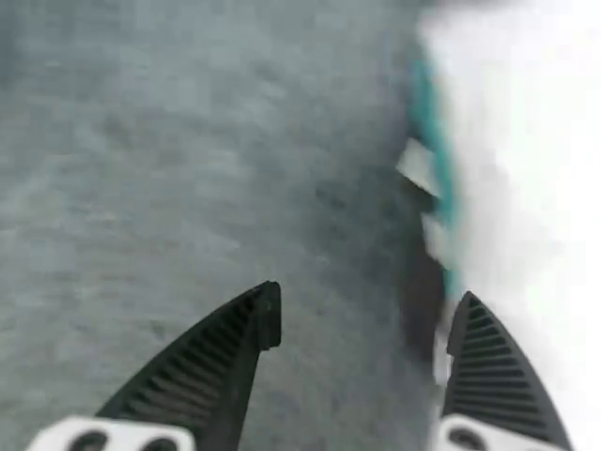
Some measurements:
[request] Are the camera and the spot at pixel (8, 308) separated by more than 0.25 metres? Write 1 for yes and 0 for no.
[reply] 0
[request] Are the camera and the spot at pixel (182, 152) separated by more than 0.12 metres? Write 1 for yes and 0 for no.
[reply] 1
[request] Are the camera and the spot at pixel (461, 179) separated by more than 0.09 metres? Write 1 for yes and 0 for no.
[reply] 1
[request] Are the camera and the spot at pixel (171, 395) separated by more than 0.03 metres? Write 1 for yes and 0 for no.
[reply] 1
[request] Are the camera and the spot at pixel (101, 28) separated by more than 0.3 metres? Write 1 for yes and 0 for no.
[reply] 0
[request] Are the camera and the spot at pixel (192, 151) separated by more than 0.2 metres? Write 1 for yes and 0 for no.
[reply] 0
